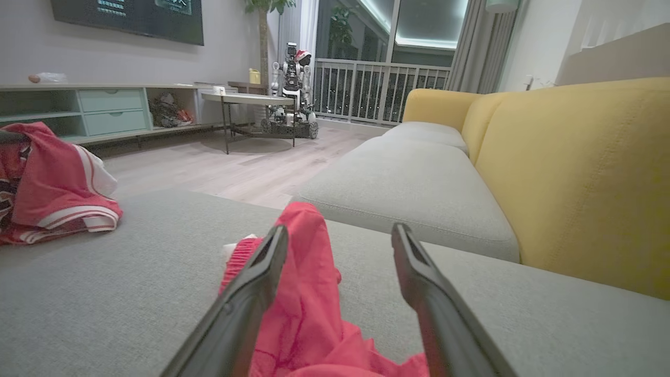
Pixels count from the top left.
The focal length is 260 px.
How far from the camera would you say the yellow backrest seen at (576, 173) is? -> Approximately 44.9 cm
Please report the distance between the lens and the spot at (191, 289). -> Approximately 27.2 cm
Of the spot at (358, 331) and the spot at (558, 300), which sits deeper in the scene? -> The spot at (558, 300)
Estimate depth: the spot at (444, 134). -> Approximately 185.0 cm
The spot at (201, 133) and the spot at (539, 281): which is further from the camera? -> The spot at (201, 133)
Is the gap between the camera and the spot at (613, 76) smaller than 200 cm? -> Yes
